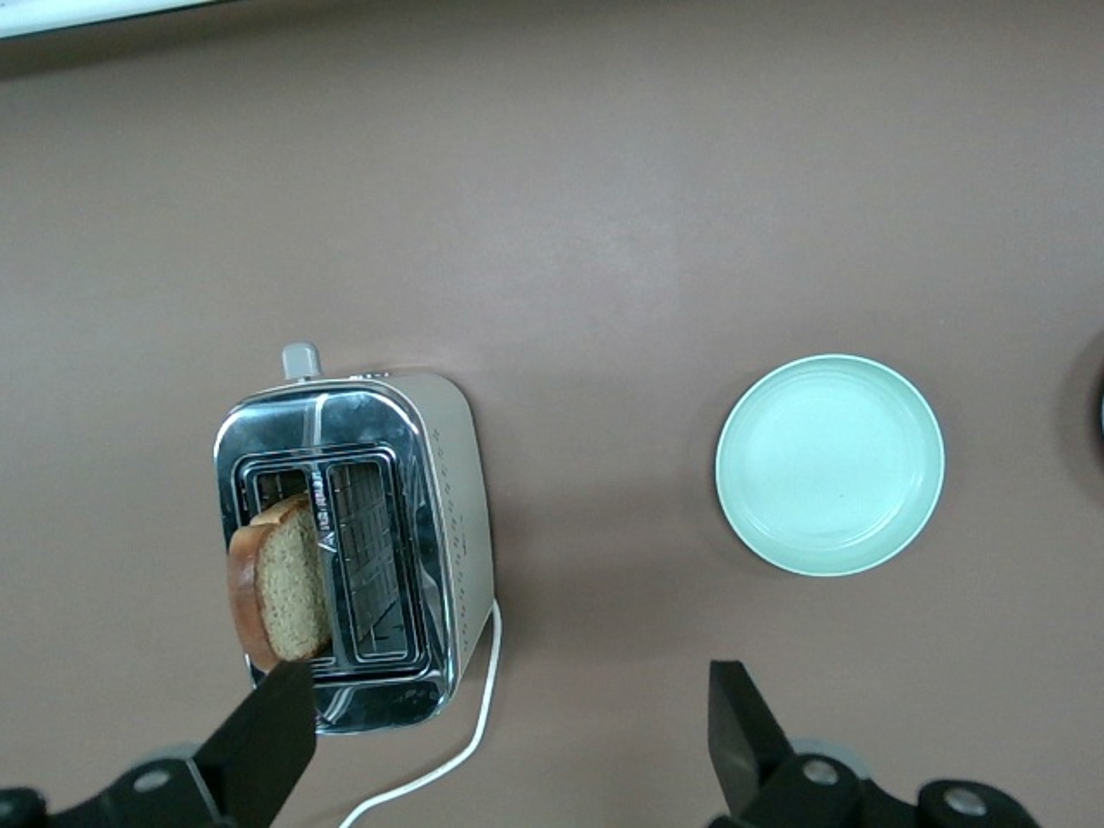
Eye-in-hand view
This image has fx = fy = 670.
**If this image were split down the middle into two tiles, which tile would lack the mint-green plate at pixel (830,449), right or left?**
Left.

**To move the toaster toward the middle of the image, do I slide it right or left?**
Right.

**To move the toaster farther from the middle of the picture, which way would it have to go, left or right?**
Left.

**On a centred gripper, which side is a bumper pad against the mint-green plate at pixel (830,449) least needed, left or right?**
Left.

